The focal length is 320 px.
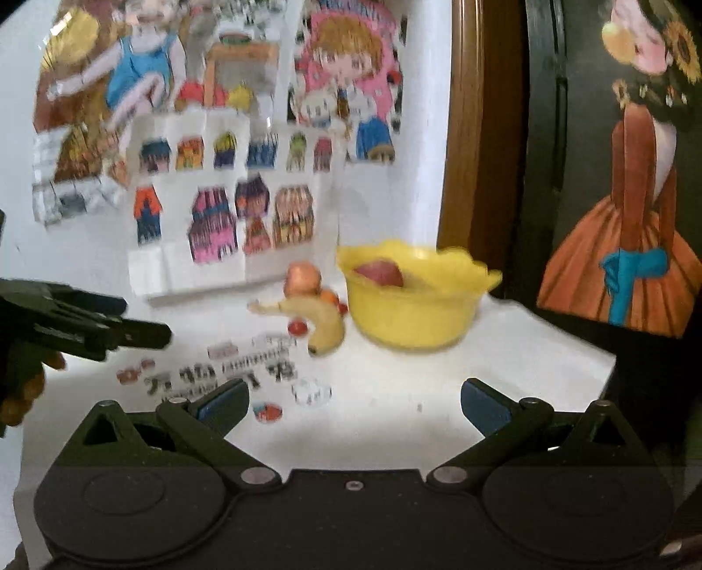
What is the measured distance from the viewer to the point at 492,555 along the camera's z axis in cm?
3.5

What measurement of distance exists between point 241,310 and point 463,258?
350mm

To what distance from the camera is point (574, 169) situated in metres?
0.649

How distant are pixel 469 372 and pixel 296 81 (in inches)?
19.89

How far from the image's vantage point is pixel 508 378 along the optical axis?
365 millimetres

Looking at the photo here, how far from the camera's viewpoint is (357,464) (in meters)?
0.247

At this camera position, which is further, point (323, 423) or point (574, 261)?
point (574, 261)

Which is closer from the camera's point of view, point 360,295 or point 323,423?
point 323,423

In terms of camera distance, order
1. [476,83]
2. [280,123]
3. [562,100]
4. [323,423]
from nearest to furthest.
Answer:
[323,423] → [280,123] → [476,83] → [562,100]

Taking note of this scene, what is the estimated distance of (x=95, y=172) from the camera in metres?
0.307

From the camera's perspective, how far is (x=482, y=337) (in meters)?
0.456

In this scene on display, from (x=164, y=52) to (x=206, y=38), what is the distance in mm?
66

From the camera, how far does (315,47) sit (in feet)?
1.409

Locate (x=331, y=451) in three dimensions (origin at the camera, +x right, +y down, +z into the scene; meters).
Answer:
(-0.019, 0.126, 0.258)

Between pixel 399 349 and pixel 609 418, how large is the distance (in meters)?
0.355

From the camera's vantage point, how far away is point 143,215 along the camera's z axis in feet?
1.233

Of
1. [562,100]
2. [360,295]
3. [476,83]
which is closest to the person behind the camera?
[360,295]

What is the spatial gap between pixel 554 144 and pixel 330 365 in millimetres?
760

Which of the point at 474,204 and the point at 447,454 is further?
the point at 474,204

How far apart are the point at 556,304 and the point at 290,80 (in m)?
0.836

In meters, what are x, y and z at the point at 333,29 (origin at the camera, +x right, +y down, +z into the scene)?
(-0.036, -0.481, 0.431)

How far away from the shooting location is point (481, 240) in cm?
68.6

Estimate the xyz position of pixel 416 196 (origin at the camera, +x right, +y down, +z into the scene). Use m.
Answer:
(0.142, -0.238, 0.707)
